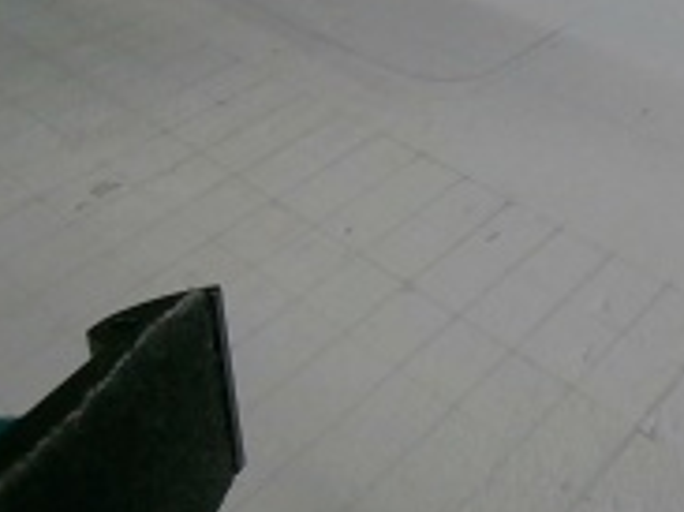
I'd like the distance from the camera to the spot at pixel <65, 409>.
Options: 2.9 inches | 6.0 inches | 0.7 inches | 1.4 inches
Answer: 2.9 inches
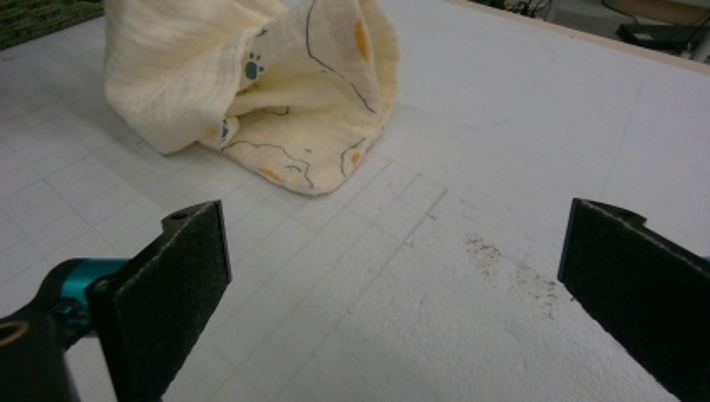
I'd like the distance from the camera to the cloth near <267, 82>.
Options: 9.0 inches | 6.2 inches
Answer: 9.0 inches
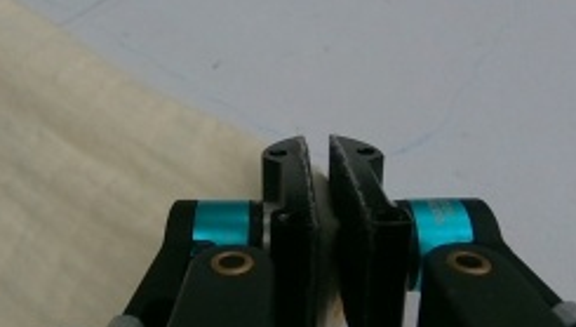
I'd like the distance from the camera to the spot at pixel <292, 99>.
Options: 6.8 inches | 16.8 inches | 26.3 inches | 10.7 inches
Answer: 6.8 inches
